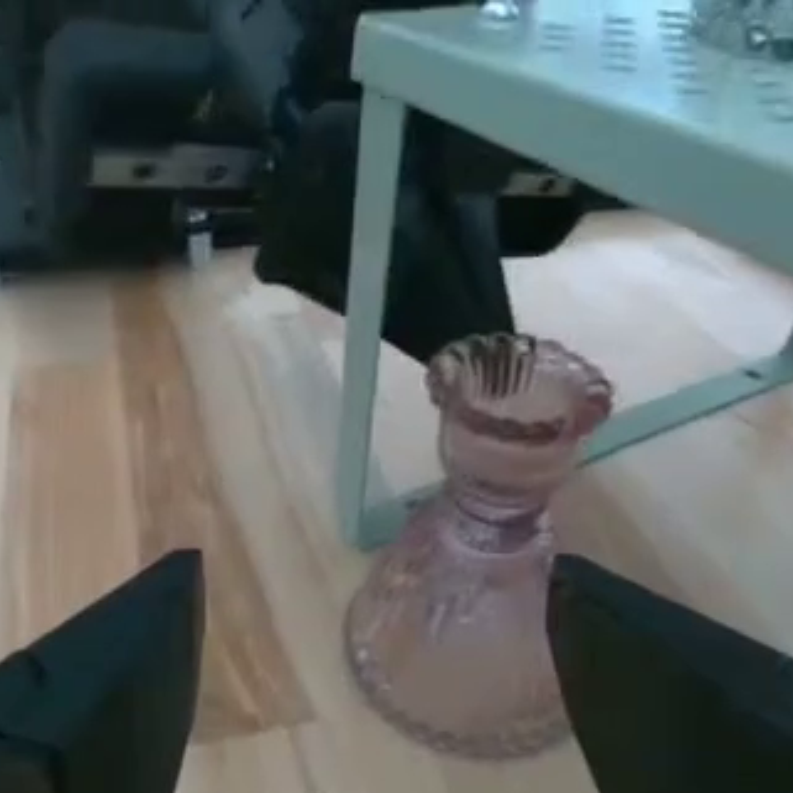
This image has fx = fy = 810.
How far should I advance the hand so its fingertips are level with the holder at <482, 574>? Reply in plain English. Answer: Moving straight along its axis, the tool tip reaches the level of the holder at <482, 574> after 6.9 centimeters.
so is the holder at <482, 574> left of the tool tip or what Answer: No.
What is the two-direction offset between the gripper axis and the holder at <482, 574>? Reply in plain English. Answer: To center the holder at <482, 574> on the tool axis, the gripper moves 3.1 centimeters to the right and 3.7 centimeters down.
